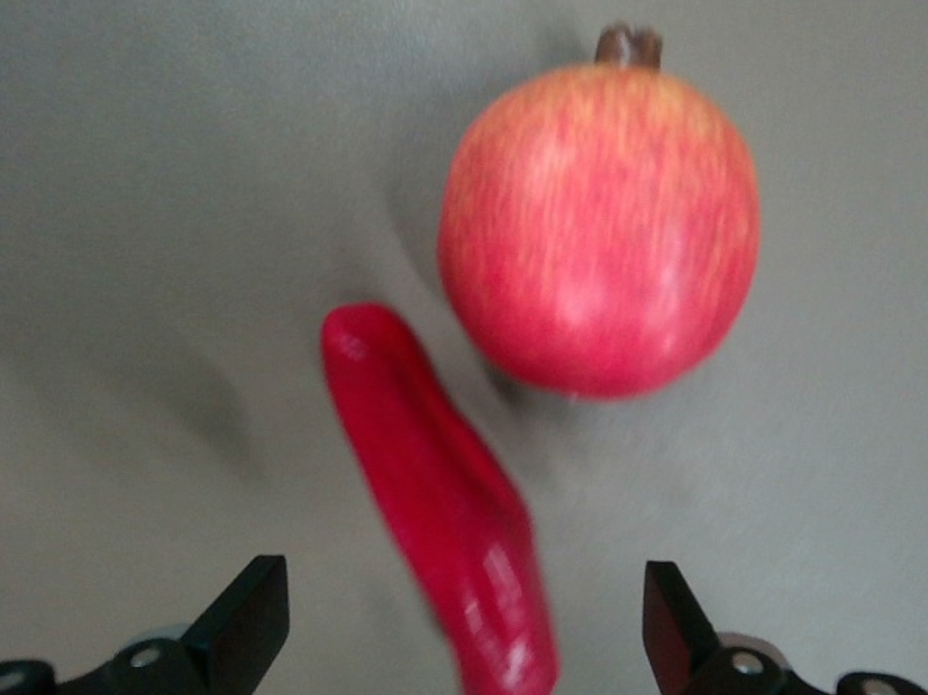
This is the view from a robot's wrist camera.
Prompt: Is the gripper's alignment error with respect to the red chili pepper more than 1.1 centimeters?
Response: Yes

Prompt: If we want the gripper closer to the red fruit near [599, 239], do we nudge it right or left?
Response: Right

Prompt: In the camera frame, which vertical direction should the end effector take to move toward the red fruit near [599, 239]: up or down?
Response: Up

